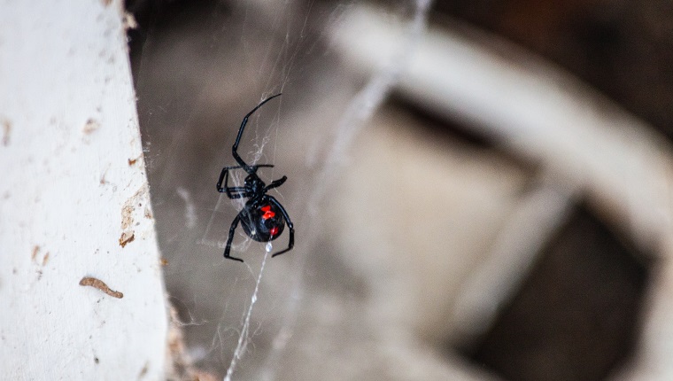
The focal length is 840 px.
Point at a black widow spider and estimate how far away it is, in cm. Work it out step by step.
Pixel: (258, 204)
Edges: (245, 115), (272, 255)
Apparent span = sqrt((272 - 245)^2 + (255 - 115)^2) = 143 px
Real span: about 2.2 cm
Distance = focal length * real span / apparent span = 840 * 2.2 / 143 = 12.9 cm
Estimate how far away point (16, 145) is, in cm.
8.3
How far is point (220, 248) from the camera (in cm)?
13.0
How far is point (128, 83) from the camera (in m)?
0.09
